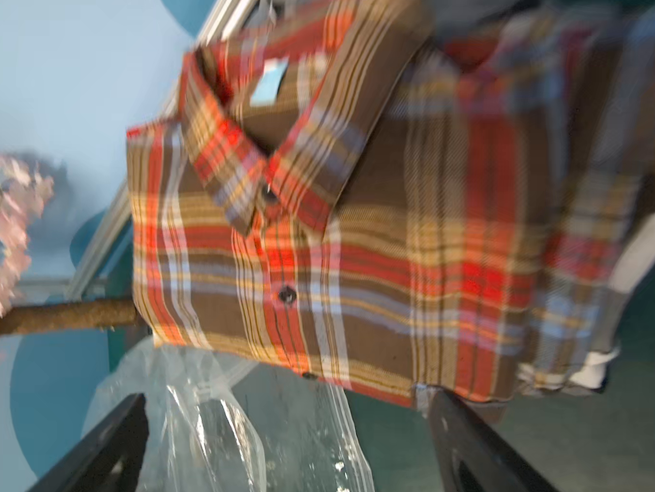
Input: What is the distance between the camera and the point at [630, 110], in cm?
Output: ~11.9cm
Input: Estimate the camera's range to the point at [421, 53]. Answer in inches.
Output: ~5.5in
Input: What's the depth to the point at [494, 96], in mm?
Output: ~122mm
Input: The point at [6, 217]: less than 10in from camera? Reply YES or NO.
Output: NO
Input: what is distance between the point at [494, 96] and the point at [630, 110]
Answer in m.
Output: ~0.039m
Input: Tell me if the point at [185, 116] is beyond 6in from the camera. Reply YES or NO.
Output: YES
